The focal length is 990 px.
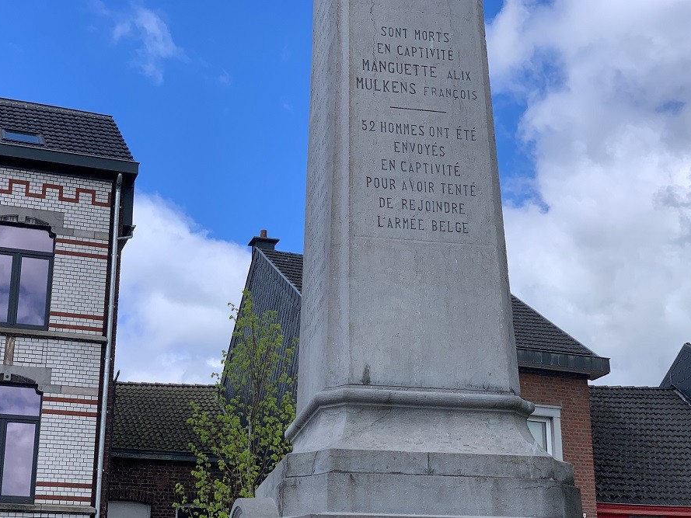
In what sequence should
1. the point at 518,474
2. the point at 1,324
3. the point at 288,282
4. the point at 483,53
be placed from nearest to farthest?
the point at 518,474
the point at 483,53
the point at 1,324
the point at 288,282

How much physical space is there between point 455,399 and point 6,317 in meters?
13.4

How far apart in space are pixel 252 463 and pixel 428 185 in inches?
394

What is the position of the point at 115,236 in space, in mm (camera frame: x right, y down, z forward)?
(-4268, -418, 18361)

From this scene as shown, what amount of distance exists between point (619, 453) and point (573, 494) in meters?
15.6

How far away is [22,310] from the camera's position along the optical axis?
17.6m

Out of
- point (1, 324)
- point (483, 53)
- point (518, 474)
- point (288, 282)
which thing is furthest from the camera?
point (288, 282)

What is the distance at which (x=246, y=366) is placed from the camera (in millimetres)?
16278

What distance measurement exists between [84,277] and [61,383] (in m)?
1.97

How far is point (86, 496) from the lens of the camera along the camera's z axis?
1694 cm

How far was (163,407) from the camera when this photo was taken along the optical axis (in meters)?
23.1

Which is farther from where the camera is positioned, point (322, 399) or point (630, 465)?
point (630, 465)

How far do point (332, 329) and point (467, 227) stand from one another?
1.12m

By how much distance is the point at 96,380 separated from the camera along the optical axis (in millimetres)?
17565

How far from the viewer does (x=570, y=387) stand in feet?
61.3

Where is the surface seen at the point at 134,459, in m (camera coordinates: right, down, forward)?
(-4.51, 4.29, 21.18)

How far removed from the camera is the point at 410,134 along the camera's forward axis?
6.43 m

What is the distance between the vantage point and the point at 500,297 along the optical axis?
20.3 ft

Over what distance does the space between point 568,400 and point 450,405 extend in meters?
13.3

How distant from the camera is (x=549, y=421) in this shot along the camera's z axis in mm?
18253

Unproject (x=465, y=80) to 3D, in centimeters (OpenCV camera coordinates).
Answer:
(81, -121, 668)

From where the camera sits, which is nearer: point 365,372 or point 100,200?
point 365,372

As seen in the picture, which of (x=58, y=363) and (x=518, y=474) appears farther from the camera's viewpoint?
(x=58, y=363)
